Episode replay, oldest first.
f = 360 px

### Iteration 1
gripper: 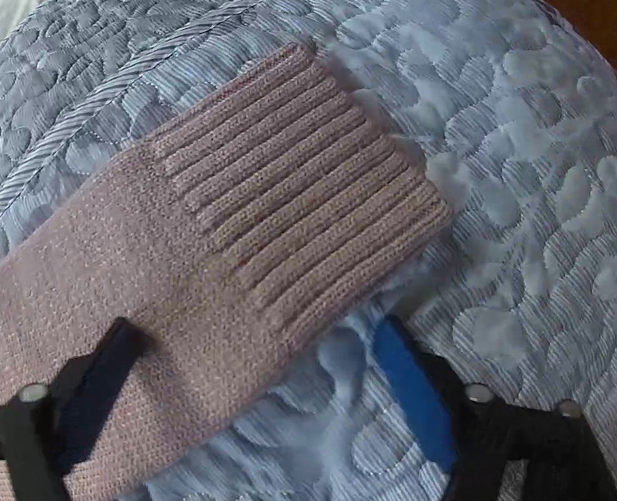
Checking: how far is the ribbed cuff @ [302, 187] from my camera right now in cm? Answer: 9.9
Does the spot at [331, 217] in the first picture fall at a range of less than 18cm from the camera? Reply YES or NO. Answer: YES.

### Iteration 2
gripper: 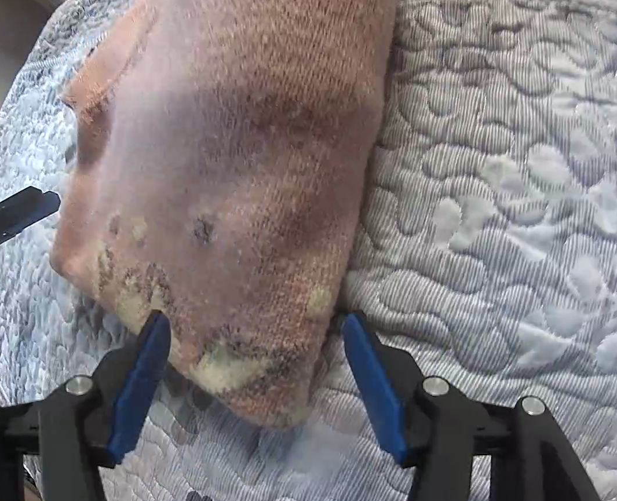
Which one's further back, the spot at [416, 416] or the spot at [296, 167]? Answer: spot at [296, 167]
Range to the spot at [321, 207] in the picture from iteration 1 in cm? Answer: 9.8
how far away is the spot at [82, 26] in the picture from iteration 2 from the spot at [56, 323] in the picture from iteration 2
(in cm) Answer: 44.4
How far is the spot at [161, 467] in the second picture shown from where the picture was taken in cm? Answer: 17.9
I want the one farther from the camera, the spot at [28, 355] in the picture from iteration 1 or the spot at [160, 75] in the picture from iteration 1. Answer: spot at [160, 75] in the picture from iteration 1
